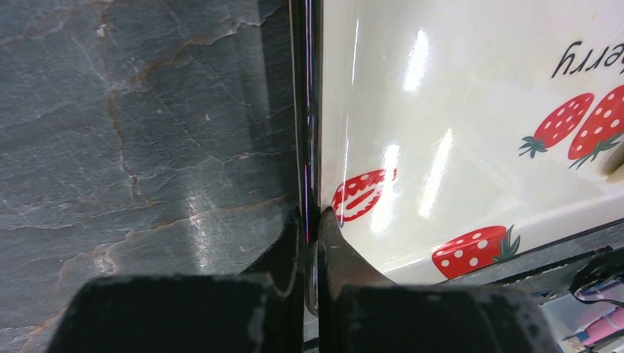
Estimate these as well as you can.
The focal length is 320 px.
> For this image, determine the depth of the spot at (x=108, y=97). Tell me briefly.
9.5 cm.
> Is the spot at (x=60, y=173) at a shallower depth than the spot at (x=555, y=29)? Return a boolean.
true
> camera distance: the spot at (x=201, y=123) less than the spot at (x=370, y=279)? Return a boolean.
false
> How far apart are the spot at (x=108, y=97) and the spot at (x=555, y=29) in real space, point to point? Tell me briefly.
I'd say 16.9 cm.
